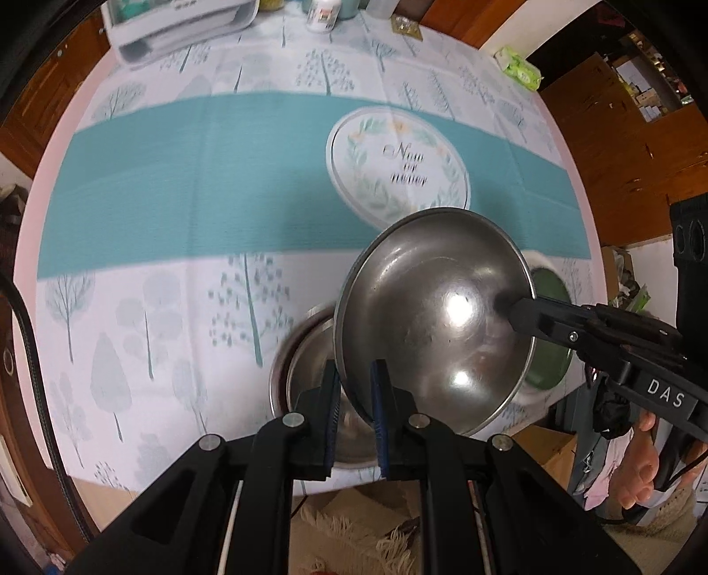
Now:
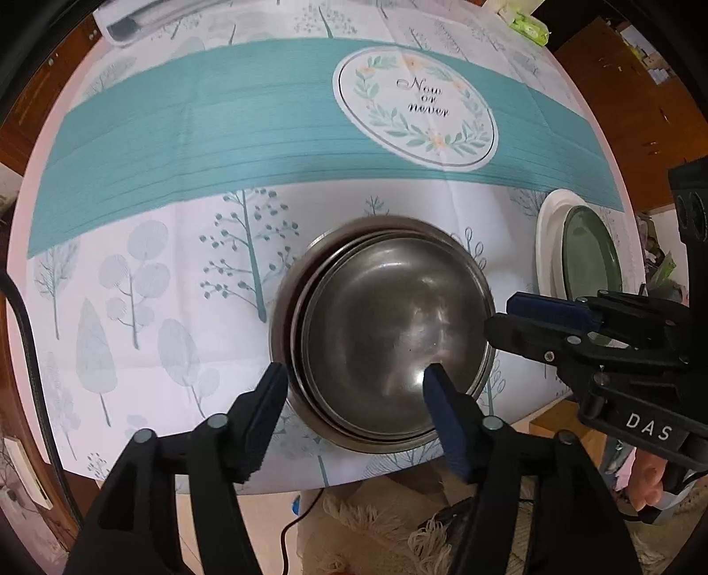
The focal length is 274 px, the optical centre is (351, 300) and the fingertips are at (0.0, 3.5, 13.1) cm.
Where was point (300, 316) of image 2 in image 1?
[294, 367]
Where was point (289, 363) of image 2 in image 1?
[284, 403]
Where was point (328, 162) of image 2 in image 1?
[316, 233]
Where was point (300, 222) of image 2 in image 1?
[291, 287]
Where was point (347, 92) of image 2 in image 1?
[338, 161]
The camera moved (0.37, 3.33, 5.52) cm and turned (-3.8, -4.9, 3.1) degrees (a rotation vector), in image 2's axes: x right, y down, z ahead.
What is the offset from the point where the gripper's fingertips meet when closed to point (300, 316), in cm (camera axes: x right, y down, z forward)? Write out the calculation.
Match in image 1: (294, 367)
Lens distortion: too large to triangulate
Depth: about 13.8 cm
Right of the camera = (x - centre x) * depth / focal length = (300 - 351) * 13.8 / 274 = -2.6 cm
Down from the camera = (y - centre y) * depth / focal length = (316 - 300) * 13.8 / 274 = 0.8 cm
From the fingertips = (right, down, depth) - fingertips = (-2.6, 0.8, 13.8) - (0.0, 3.5, 13.1) = (-2.6, -2.7, 0.7) cm
If I closed now, would that point be between the fingertips? no
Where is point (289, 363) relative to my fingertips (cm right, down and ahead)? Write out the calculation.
Match in image 1: (284, 403)
Lens distortion: too large to triangulate
Depth: about 13.8 cm
Right of the camera: about -3.3 cm
Down from the camera: about 3.3 cm
From the fingertips = (right, down, depth) - fingertips = (-3.3, 3.3, 13.8) - (0.0, 3.5, 13.1) = (-3.3, -0.2, 0.7) cm
If I closed now, would that point be between the fingertips? maybe
